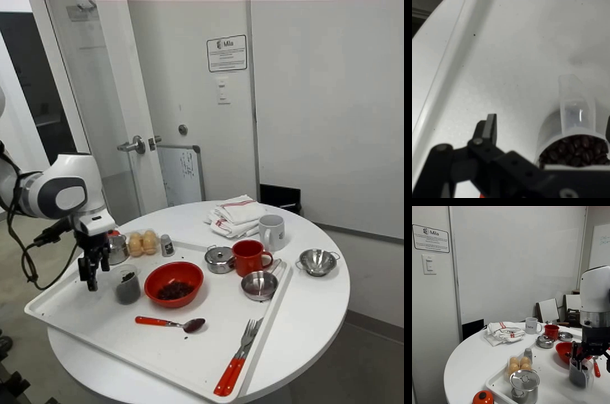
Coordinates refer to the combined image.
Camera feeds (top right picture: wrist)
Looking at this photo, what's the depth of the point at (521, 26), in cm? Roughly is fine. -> 23 cm
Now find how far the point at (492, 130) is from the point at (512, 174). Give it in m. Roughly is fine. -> 0.05 m
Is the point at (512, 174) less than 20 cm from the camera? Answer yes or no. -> Yes
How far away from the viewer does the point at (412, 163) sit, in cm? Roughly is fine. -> 29 cm
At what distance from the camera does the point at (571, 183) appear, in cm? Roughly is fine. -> 8 cm
